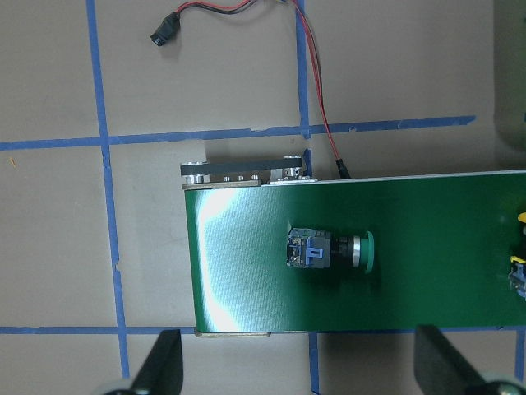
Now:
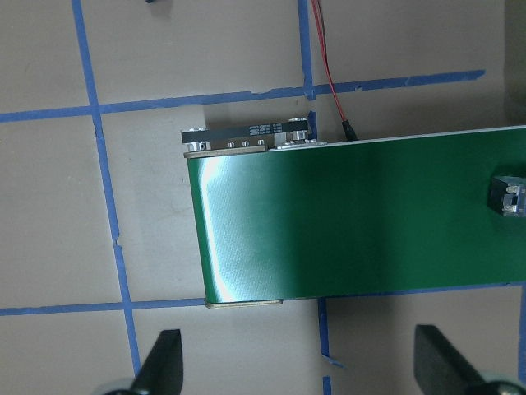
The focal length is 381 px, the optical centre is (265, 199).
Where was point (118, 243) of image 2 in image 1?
[117, 268]
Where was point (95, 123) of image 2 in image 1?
[104, 153]
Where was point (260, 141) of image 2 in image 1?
[254, 176]
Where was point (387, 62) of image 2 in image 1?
[380, 106]
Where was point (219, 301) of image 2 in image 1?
[208, 330]
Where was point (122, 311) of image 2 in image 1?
[116, 335]
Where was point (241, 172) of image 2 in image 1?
[235, 204]
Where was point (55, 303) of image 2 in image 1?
[53, 324]
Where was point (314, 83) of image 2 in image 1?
[310, 123]
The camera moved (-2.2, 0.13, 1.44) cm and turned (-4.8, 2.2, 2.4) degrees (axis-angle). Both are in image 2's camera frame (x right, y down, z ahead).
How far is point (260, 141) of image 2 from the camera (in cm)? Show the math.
Same point in image 1: (254, 176)
Lens distortion: small
Without the rotation = (254, 176) rotated by (4.8, -2.2, -2.4) degrees = (238, 144)
Disparity in x = 238 − 260 = -22 px
Pixels from centre = 238 − 265 = -27 px
Depth = (focal length × move right − pixels from centre × move ahead) / disparity = (381 × (-2.2) − (-27) × 1.44) / (-22) = (-838.2 − (-38.88)) / (-22) = -799.32 / (-22) = 36.3 cm
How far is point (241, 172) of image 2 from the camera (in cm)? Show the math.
Same point in image 1: (235, 204)
Lens distortion: small
Without the rotation = (235, 204) rotated by (4.8, -2.2, -2.4) degrees = (220, 174)
Disparity in x = 220 − 241 = -21 px
Pixels from centre = 220 − 265 = -45 px
Depth = (focal length × move right − pixels from centre × move ahead) / disparity = (381 × (-2.2) − (-45) × 1.44) / (-21) = (-838.2 − (-64.8)) / (-21) = -773.4 / (-21) = 36.8 cm
